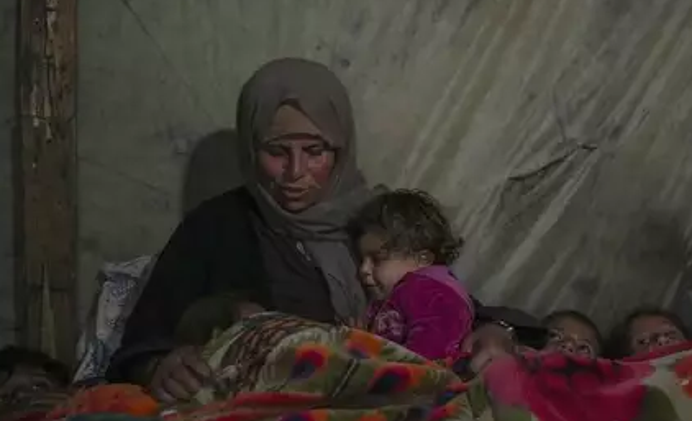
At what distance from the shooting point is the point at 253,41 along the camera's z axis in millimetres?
2243

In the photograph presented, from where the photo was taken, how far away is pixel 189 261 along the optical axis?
1.96 m

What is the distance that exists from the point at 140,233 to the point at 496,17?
2.83 ft

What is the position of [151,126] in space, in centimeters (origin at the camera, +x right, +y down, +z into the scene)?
(-40, -17, 223)

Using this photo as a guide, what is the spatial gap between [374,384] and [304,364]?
9cm

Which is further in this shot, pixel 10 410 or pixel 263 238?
pixel 263 238

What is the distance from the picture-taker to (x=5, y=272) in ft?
7.22

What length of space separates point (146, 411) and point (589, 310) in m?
1.29

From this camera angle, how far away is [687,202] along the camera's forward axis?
2.36 meters

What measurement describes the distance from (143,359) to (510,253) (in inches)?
35.1

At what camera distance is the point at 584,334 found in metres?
2.12

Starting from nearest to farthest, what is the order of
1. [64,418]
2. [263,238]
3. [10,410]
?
[64,418]
[10,410]
[263,238]

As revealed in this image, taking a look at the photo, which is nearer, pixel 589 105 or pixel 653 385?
pixel 653 385

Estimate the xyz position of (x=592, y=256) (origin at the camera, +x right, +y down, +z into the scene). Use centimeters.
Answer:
(53, 10, 235)

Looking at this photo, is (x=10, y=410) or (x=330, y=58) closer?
(x=10, y=410)

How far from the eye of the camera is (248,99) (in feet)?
6.59

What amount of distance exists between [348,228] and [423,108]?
415 mm

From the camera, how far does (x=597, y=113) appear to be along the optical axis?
2323 millimetres

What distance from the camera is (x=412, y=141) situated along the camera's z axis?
229 centimetres

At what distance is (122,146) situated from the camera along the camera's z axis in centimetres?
222

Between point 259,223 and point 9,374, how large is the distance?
540mm

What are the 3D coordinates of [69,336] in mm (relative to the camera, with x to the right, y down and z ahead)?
(-559, 255, 2203)

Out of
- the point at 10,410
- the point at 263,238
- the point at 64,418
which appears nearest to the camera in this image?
the point at 64,418
